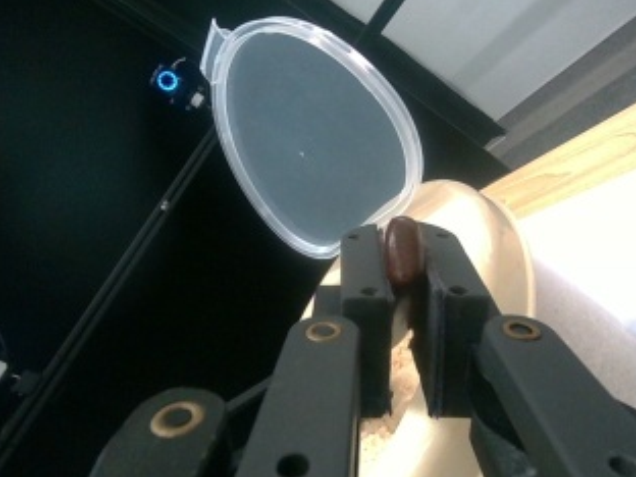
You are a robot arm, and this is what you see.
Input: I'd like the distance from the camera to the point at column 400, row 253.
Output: About 3.7 inches.
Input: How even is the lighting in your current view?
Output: It is very uneven, with a washed-out bright area on the right and deep shadow on the left.
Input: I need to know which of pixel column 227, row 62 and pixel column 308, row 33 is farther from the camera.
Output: Pixel column 227, row 62.
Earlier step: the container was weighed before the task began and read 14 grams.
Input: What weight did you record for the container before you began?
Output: The container weighed 14 grams.
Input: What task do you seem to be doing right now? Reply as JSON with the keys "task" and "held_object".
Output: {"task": "handling an object over an open container", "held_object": "small reddish-brown item"}
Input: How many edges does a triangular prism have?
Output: A triangular prism has nine edges.
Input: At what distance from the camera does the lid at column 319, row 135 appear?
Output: About 9.3 inches.
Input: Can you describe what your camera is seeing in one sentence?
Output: My dark gripper jaws are holding a small reddish-brown object over a pale container, with a translucent lid beside it and a dark background on the left.
